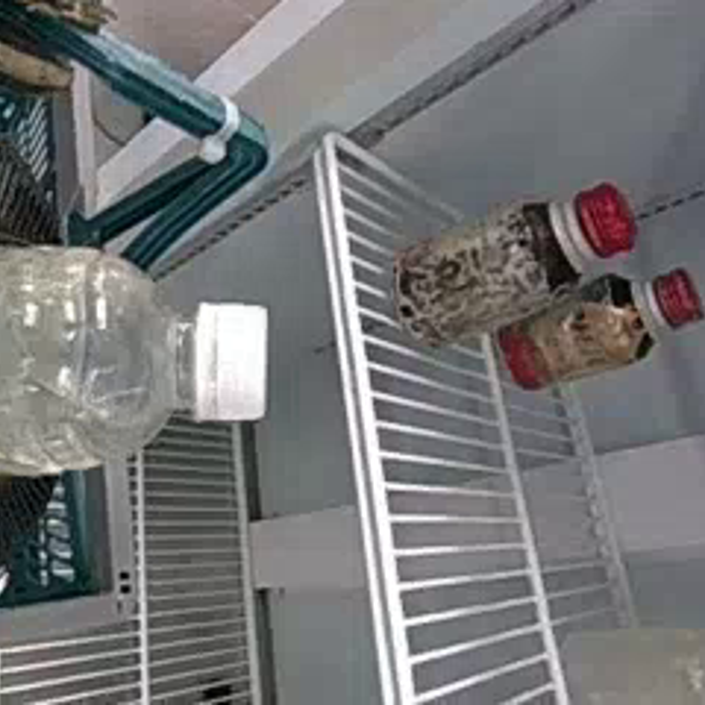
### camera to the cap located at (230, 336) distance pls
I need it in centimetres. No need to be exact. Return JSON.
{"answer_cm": 16}

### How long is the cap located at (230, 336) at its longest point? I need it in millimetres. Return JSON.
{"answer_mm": 28}

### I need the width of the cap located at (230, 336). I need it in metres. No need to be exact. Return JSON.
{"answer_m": 0.02}

